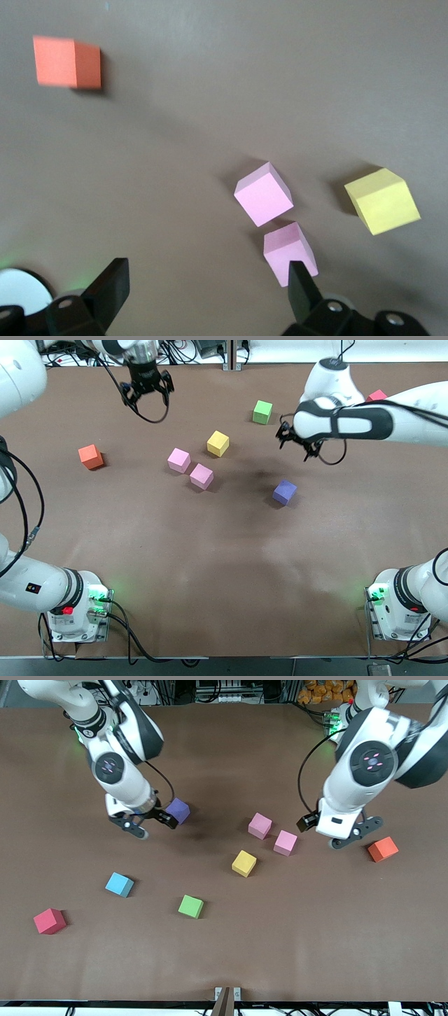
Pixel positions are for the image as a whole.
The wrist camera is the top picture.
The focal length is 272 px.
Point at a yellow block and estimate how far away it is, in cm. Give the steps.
Location: (381, 200)
Endpoints: (370, 174), (394, 227)
Size in the image = √((394 − 370)² + (227 − 174)²) = 58 px
Real size ≈ 8.2 cm
Depth = focal length × real size ÷ size in the image = 272 × 8.2 ÷ 58 = 38.5 cm
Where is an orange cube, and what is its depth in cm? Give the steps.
Location: (67, 61)
Endpoints: (64, 87), (69, 38)
Size in the image = √((69 − 64)² + (87 − 38)²) = 49 px
Real size ≈ 6.5 cm
Depth = focal length × real size ÷ size in the image = 272 × 6.5 ÷ 49 = 36.1 cm
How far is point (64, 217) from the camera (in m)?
0.516
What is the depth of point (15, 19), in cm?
42.8
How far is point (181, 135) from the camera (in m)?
0.437
